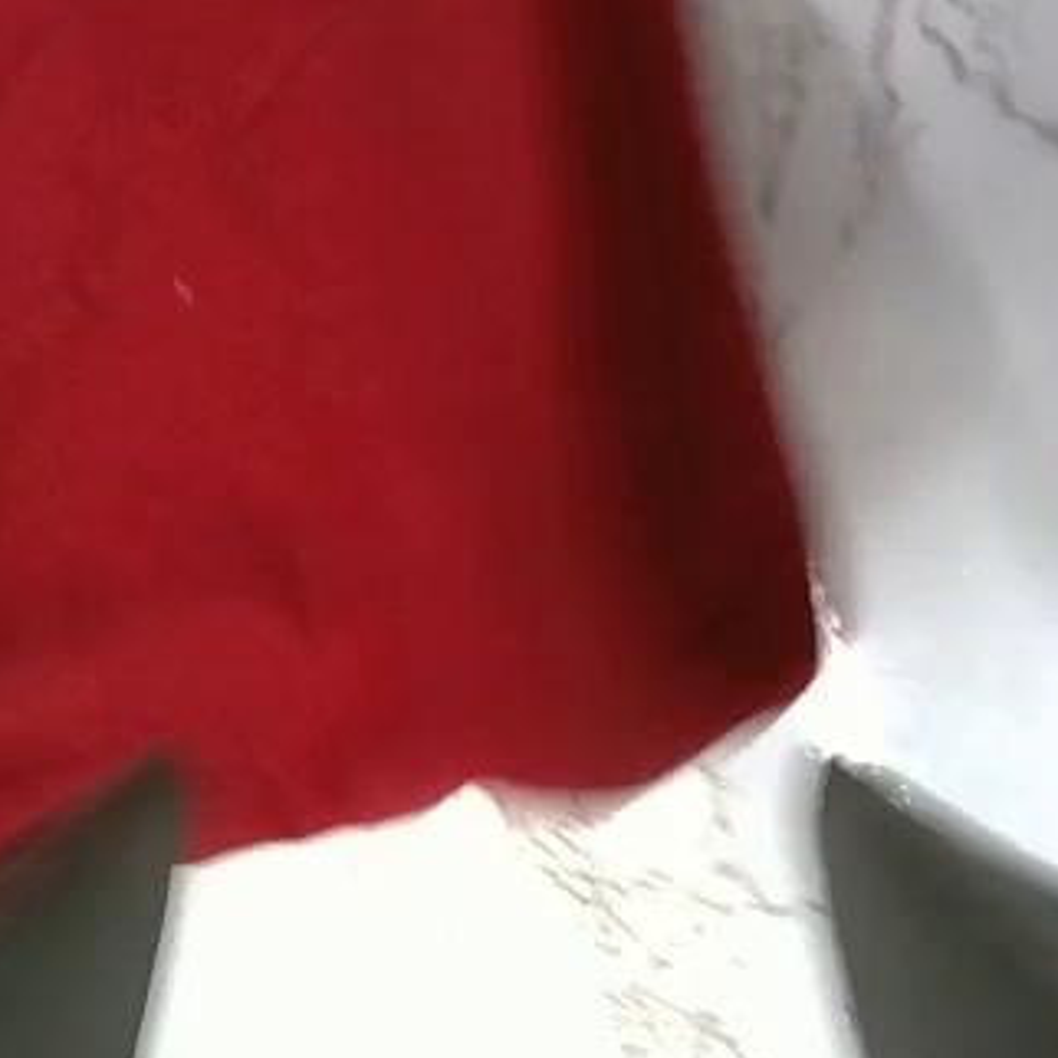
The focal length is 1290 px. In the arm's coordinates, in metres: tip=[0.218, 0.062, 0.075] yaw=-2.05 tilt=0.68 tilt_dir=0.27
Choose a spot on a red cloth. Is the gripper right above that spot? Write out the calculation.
Red cloth: pixel (96, 287)
Where the gripper would land: (689, 602)
Error right in the picture ≈ -0.112 m
Error up in the picture ≈ 0.041 m
Picture right, in the arm's axes = (cos(yaw), sin(yaw)) = (cos(-2.05), sin(-2.05)) = (-0.461, -0.887)
Picture up, in the arm's axes = (-sin(yaw), cos(yaw)) = (0.887, -0.461)
Move = error right * picture right + error up * picture up = -0.112 * (-0.461, -0.887) + 0.041 * (0.887, -0.461) = (0.088, 0.080) m
Target = tip + move = (0.218, 0.062) + (0.088, 0.080) = (0.306, 0.142) m
Length of the move = sqrt(0.088^2 + 0.080^2) = 0.119 m
Lined up (within 0.02 m)? 0.119 >= 0.02, so no
